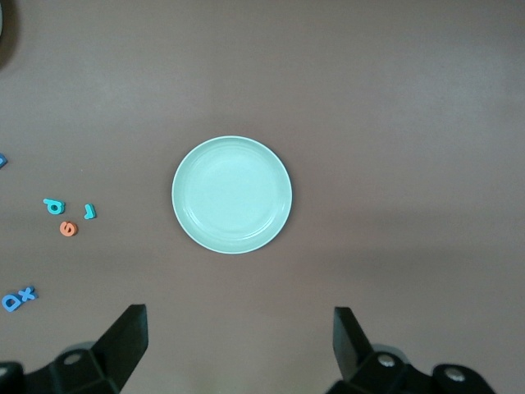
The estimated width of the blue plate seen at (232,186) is 19.9 cm.
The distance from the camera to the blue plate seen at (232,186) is 54.5 cm.
